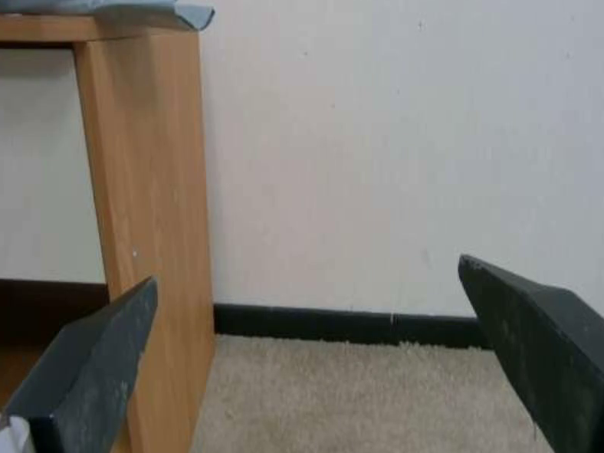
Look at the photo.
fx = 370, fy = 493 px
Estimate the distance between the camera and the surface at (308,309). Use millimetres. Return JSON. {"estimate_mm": 777}
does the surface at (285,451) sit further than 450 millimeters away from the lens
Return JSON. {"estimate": true}
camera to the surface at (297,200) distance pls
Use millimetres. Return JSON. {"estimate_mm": 700}
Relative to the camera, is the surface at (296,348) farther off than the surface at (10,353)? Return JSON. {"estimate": true}
